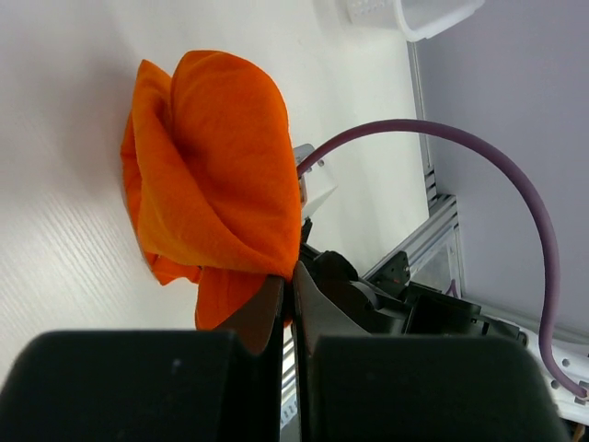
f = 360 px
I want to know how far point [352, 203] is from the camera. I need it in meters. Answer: Close to 0.59 meters.
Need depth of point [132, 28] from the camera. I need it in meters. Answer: Roughly 0.34 meters.
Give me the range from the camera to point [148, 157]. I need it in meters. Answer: Close to 0.19 meters.
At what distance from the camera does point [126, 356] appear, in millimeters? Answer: 33 millimeters, roughly.
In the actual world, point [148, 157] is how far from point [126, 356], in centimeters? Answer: 18 centimeters or so.
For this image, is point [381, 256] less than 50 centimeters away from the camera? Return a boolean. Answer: false
